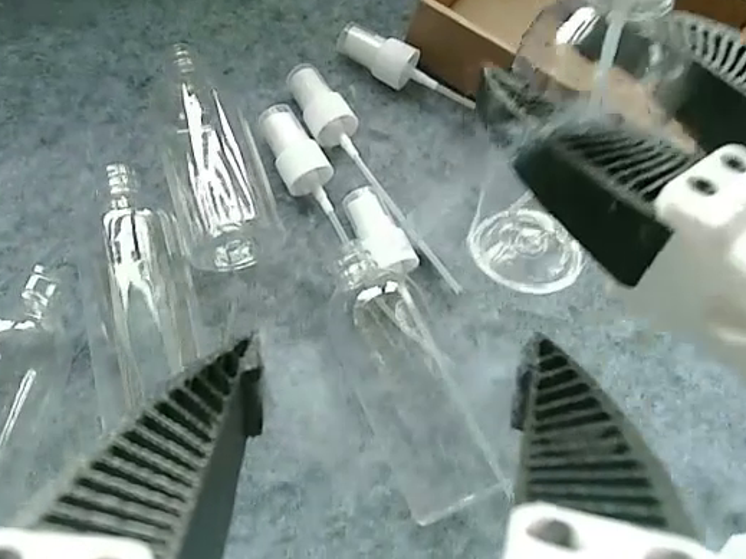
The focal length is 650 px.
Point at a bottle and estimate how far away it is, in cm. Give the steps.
Location: (227, 222)
Edge pixels: (165, 168), (254, 145)
Span in pixels = √((254 − 165)² + (168 − 145)²) = 92 px
Physical span ≈ 4.5 cm
Depth = focal length × physical span / span in pixels = 650 × 4.5 / 92 = 31.8 cm
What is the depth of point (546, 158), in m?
0.14
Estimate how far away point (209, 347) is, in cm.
26.4
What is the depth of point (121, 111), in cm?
31.8
